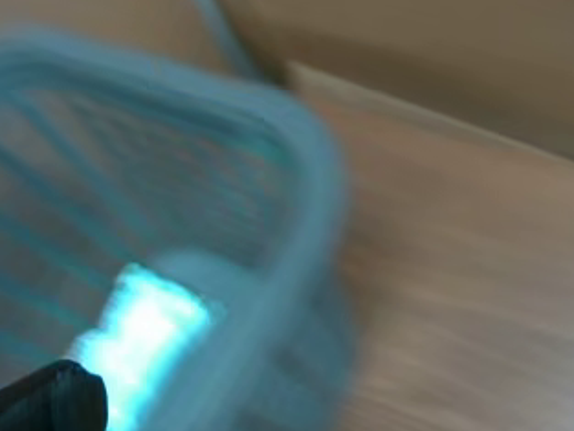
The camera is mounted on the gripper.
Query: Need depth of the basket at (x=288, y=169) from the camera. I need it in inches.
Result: 14
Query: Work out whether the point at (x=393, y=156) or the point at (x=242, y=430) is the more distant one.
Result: point at (x=393, y=156)
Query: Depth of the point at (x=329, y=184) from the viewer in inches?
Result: 13
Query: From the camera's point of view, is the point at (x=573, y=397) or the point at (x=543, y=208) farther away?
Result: point at (x=543, y=208)
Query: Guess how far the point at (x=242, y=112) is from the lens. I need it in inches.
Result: 14
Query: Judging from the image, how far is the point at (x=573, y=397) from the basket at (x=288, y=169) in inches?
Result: 11
